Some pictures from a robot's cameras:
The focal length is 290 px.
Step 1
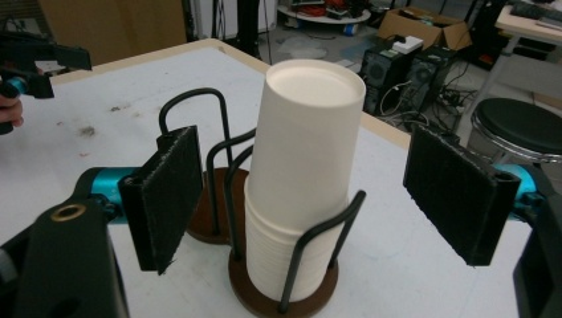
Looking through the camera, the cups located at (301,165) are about 15.4 cm away.
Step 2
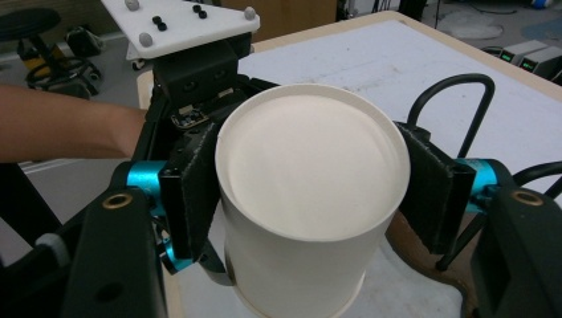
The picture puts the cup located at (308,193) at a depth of 8.4 cm.
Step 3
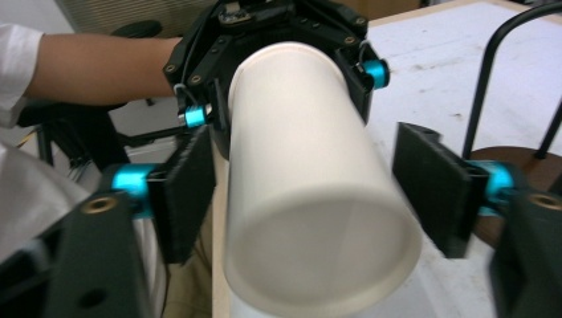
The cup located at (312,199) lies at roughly 7.3 cm from the camera.
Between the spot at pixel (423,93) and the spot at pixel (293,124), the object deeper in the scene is the spot at pixel (423,93).
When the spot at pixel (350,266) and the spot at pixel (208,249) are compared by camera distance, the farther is the spot at pixel (208,249).
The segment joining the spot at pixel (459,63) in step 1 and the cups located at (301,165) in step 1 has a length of 282.6 cm.
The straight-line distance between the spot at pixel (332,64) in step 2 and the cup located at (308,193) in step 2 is 43.7 cm.
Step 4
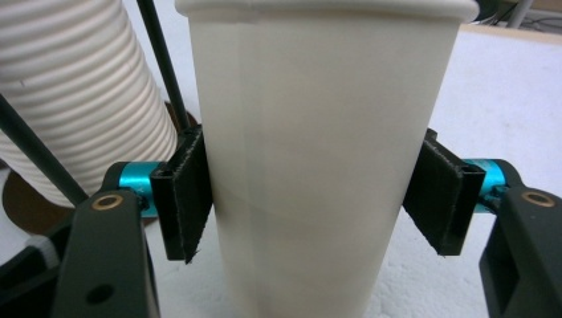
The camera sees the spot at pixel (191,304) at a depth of 11.8 cm.
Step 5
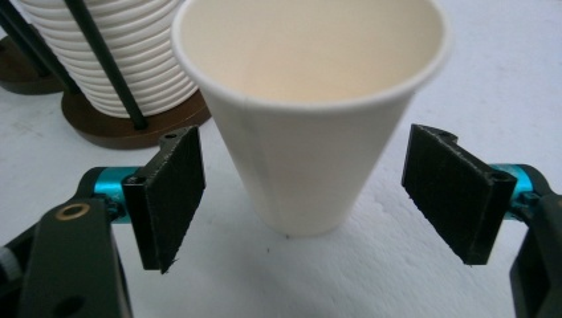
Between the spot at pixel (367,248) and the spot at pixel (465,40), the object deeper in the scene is the spot at pixel (465,40).
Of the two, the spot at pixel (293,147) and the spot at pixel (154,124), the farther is the spot at pixel (154,124).
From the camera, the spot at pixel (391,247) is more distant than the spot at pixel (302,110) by 6.6 cm.
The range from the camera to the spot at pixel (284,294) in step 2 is 9.9 cm.
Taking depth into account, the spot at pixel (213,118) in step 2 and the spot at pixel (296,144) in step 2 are 8.8 cm apart.
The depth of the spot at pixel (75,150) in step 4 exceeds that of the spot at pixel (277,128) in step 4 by 5.7 cm.
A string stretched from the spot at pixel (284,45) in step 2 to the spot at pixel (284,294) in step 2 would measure 51.3 cm.
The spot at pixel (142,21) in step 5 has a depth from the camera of 13.6 cm.
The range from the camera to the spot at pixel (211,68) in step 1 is 60.4 cm.
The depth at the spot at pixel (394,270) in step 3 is 9.0 cm.
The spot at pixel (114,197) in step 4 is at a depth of 6.9 cm.
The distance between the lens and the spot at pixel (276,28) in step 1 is 276.7 cm.
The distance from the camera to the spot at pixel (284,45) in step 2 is 54.1 cm.
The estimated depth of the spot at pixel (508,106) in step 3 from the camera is 30.1 cm.
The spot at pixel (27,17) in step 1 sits 185.4 cm from the camera.
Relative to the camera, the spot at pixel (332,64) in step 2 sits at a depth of 47.9 cm.
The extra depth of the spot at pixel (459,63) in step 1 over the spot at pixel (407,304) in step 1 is 213.7 cm.
